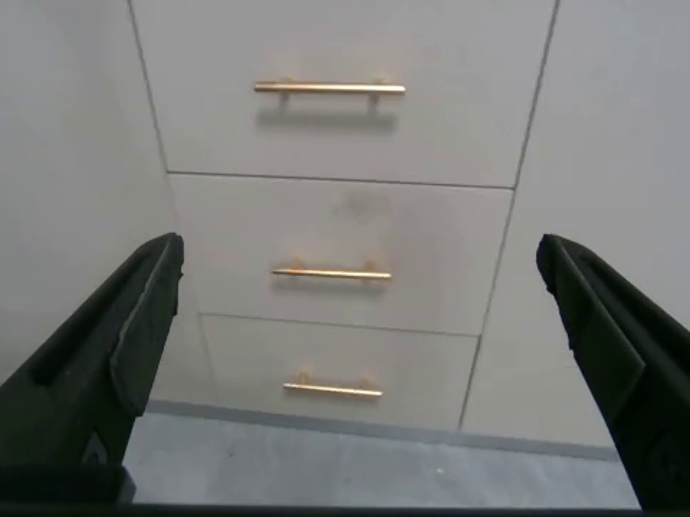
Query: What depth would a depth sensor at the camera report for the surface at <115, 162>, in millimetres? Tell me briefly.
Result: Around 554mm.
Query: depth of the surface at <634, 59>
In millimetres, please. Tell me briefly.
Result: Approximately 448mm.
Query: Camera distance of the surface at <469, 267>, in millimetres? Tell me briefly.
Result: Roughly 607mm.
